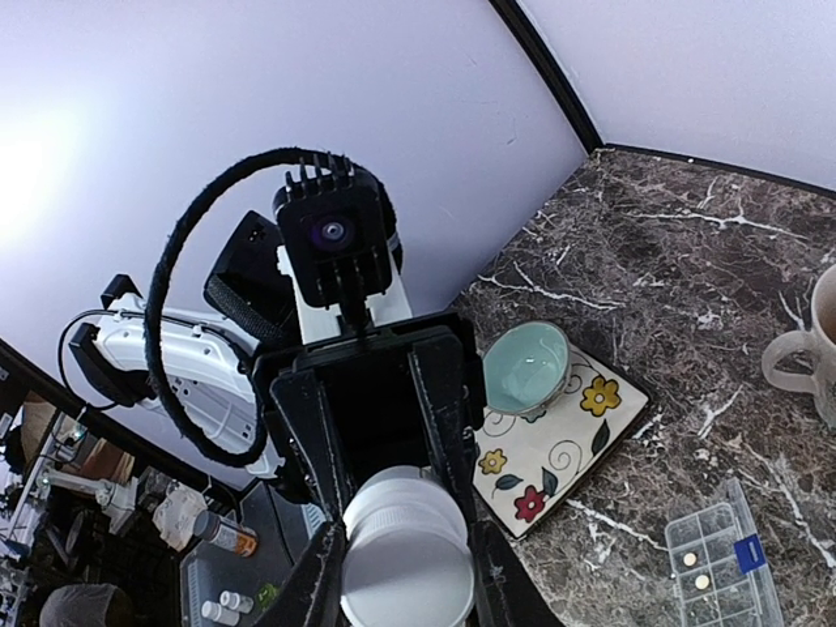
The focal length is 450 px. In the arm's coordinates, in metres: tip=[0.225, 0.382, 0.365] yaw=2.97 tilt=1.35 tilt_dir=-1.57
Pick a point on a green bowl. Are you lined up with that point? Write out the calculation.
Green bowl: at (527, 362)
Going straight down, the gripper lands at: (407, 541)
Error right in the picture ≈ -0.061 m (as if seen from straight overhead; perspective puts the point's pixel right of the landing spot)
Error up in the picture ≈ 0.313 m
Picture right, in the arm's axes = (cos(yaw), sin(yaw)) = (cos(2.97), sin(2.97)) = (-0.985, 0.171)
Picture up, in the arm's axes = (-sin(yaw), cos(yaw)) = (-0.171, -0.985)
Move = error right · picture right + error up · picture up = -0.061 · (-0.985, 0.171) + 0.313 · (-0.171, -0.985) = (0.007, -0.319) m
Target = tip + move = (0.225, 0.382) + (0.007, -0.319) = (0.232, 0.063) m
Length of the move = √(0.007² + (-0.319)²) = 0.319 m
Lined up (within 0.02 m)? 0.319 ≥ 0.02, so no
